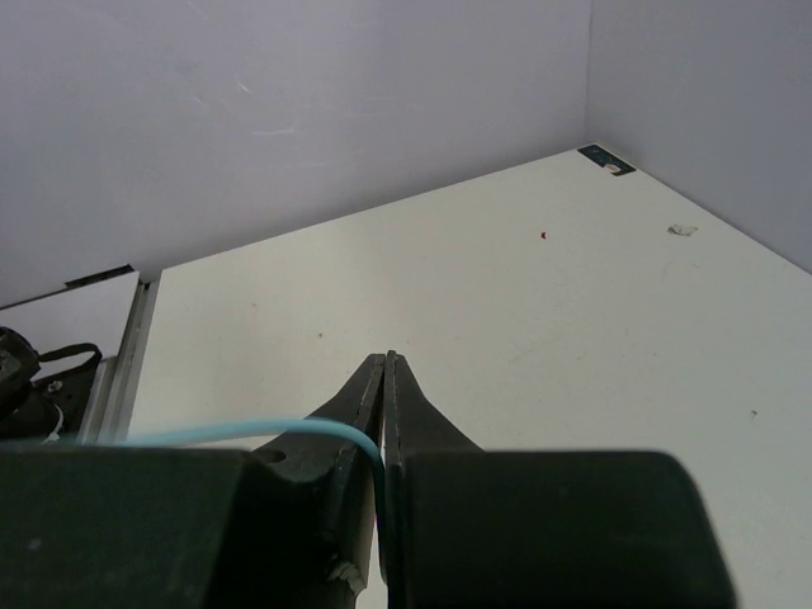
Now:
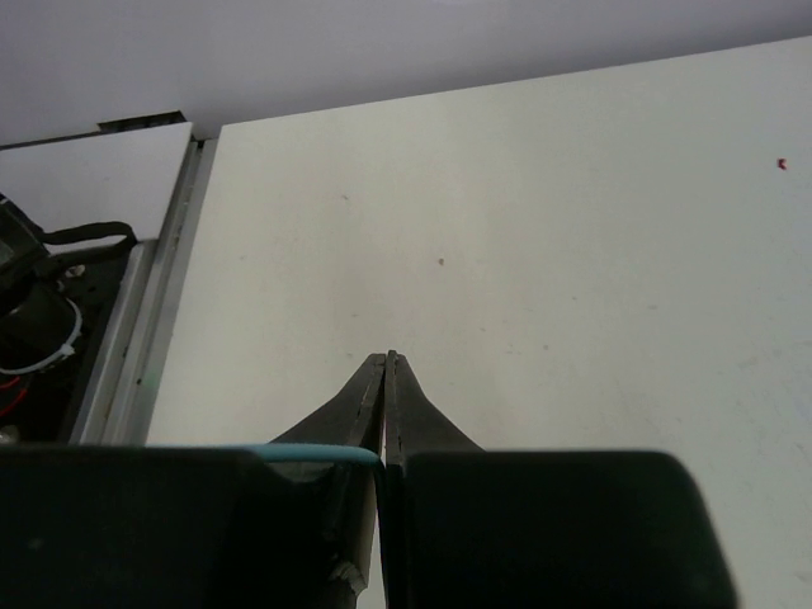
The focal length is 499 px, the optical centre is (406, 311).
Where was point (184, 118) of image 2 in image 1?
[132, 269]
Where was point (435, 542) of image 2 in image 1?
on the gripper
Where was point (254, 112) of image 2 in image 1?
[186, 256]
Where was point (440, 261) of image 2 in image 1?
[320, 335]
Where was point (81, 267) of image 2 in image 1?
[60, 383]
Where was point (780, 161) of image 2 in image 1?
[543, 234]
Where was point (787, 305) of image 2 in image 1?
[539, 322]
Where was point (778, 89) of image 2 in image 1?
[544, 188]
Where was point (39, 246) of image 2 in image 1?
[36, 362]
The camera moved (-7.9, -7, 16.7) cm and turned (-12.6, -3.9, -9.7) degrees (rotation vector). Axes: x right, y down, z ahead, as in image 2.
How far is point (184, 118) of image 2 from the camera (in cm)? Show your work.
In image 1: (132, 269)
Lens distortion: small
Without the rotation = (132, 269) rotated by (12.6, 3.9, 9.7) degrees = (182, 114)
Disparity in y = 114 - 118 = -4 px, too small to triangulate
Depth ≈ 56.3 cm
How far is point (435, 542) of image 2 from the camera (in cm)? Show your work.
In image 1: it moves with the camera, so can't triangulate
Depth ≈ 3.1 cm
